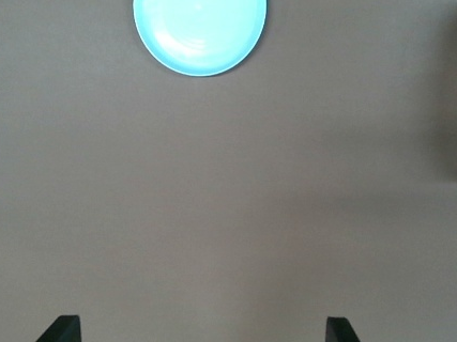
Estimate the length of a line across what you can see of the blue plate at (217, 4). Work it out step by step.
Physical size: about 18.3 cm
Edges: (134, 4), (265, 4)
Apparent size = 265 - 134 = 131 px
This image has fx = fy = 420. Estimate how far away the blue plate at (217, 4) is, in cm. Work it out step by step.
Distance from the camera = focal length * physical size / apparent size = 420 * 18.3 / 131 = 58.7 cm
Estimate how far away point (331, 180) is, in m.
0.64
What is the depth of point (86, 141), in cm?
64.2
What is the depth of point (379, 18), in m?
0.58
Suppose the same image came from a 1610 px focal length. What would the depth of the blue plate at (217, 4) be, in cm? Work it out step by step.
Distance from the camera = focal length * physical size / apparent size = 1610 * 18.3 / 131 = 224.9 cm
